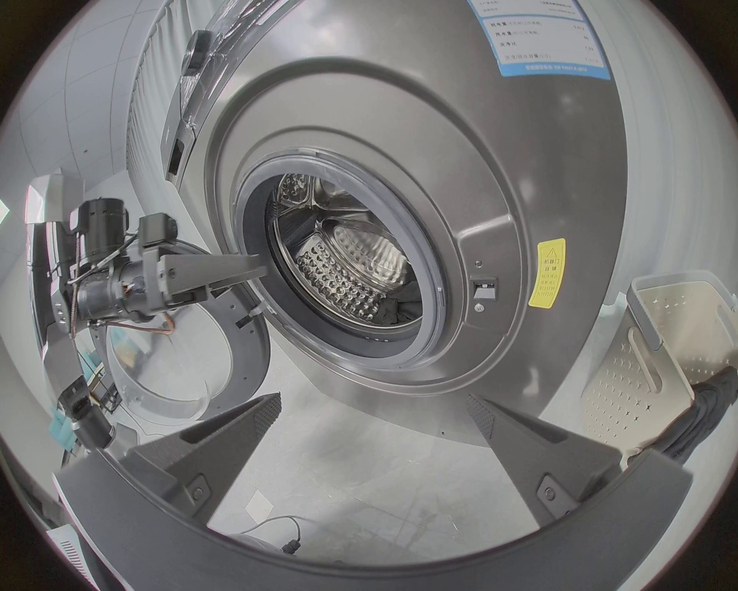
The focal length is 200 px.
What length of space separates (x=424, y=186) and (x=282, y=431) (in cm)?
78.4

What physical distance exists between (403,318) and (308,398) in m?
0.505

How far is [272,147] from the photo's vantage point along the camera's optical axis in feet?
0.500

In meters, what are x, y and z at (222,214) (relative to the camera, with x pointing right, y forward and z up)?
(-0.236, 0.263, 0.131)

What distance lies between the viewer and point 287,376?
79.3 centimetres

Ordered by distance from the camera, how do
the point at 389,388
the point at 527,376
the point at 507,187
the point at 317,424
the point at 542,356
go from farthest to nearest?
the point at 317,424, the point at 389,388, the point at 527,376, the point at 542,356, the point at 507,187

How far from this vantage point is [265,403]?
0.081 m

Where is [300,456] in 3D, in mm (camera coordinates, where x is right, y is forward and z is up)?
(-209, 487, -489)

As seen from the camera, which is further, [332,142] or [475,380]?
[475,380]

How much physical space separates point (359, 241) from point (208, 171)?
406mm

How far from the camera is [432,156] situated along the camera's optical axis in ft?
0.353

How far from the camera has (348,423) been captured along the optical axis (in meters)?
0.545

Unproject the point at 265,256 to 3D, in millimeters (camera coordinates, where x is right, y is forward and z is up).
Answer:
(-185, 329, 71)

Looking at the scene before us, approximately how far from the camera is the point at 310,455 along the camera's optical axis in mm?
485

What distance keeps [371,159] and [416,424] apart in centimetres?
50.8

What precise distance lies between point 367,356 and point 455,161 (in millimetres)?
304

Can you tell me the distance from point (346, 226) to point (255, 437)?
1.772 feet

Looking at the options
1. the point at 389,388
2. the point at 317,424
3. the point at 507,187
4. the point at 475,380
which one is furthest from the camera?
the point at 317,424

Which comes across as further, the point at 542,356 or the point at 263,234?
the point at 263,234

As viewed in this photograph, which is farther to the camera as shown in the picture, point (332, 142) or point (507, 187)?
point (332, 142)

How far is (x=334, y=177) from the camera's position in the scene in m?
0.143

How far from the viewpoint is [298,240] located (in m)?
0.500

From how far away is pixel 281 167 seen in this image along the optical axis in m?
0.156
